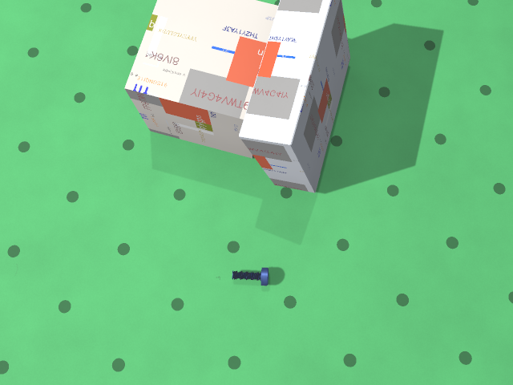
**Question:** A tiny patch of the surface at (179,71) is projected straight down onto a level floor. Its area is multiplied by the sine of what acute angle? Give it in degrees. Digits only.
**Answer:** 90

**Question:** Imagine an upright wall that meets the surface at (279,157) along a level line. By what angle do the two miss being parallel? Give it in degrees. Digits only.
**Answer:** 0

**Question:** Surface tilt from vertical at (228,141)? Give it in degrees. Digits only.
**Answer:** 0

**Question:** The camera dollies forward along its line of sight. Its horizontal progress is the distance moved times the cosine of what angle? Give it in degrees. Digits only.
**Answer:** 77

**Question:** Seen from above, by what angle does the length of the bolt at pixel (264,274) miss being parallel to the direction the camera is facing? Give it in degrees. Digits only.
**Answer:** 87

